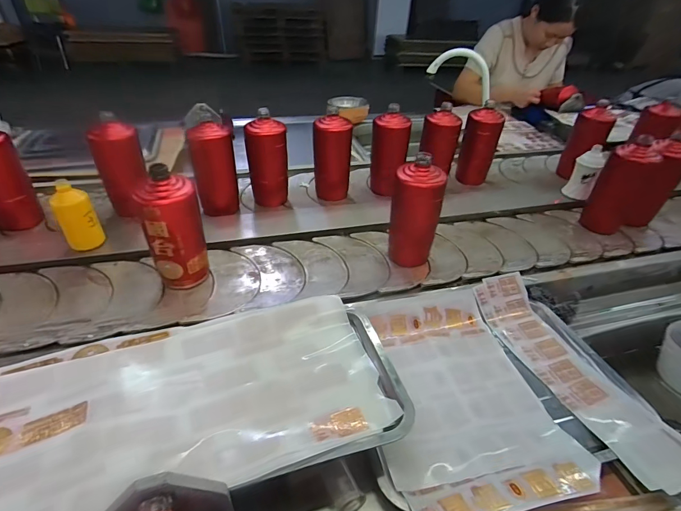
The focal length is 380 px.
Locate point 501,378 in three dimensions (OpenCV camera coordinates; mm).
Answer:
(221, 170, 517)

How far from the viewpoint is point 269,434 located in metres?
0.383

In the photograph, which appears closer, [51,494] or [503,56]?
[51,494]

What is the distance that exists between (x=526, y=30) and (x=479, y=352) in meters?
1.357

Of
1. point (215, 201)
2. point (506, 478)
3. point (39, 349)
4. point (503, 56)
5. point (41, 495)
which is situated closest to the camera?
point (41, 495)

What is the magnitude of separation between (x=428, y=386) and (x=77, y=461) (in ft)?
1.289

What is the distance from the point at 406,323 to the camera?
1.887 feet

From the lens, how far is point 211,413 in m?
0.406

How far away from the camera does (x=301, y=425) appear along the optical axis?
392mm

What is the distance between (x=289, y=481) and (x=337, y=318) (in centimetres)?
20.1

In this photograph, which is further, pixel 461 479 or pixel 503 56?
pixel 503 56

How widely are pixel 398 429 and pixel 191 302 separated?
36.4 centimetres

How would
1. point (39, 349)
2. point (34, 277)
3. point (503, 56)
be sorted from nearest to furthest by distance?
point (39, 349), point (34, 277), point (503, 56)

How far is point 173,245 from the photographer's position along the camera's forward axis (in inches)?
21.35

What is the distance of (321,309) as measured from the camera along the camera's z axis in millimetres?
530

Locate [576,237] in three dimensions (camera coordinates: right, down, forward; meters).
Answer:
(0.490, -0.038, 0.779)

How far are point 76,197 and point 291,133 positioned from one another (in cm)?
70.5

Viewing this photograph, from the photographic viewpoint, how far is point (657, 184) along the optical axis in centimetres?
74.9

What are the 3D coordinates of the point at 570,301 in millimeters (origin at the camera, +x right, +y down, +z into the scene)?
(372, 74, 608)

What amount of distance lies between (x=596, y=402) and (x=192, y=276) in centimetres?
59.6

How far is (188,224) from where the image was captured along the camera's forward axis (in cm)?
55.2

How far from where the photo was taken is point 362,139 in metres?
1.239

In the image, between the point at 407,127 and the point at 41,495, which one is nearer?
the point at 41,495
